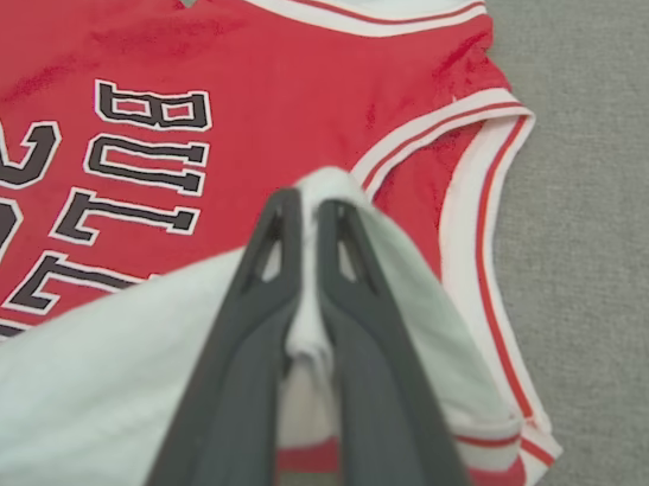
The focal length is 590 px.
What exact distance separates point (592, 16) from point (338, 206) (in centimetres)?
27.5

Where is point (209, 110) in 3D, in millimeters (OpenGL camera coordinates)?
(-56, 64, -274)

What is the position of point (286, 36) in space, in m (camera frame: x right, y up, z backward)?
(-0.020, 0.108, -0.291)

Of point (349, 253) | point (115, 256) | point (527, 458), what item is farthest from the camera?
point (115, 256)

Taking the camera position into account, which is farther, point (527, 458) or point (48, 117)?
point (48, 117)

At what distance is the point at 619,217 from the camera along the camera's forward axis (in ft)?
0.771

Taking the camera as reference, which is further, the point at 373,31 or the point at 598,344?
the point at 373,31

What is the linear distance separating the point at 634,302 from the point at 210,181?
17.6 cm

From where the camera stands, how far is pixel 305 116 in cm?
26.7

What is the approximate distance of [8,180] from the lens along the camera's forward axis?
0.265 m

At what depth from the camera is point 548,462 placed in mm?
199

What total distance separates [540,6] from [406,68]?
0.097 m

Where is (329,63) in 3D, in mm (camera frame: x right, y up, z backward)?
(2, 90, -281)

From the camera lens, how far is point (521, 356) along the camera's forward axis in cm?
20.9

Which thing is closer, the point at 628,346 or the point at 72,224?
the point at 628,346

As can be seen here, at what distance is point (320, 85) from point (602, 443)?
0.611ft

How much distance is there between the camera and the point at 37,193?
0.259 m

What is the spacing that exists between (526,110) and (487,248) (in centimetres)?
6.8

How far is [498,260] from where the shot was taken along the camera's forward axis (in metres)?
0.230

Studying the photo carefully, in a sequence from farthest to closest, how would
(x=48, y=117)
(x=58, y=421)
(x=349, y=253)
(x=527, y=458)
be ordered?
(x=48, y=117) → (x=527, y=458) → (x=58, y=421) → (x=349, y=253)

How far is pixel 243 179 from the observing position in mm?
253

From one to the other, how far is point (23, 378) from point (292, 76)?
7.66 inches

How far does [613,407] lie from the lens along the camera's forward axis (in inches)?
8.06
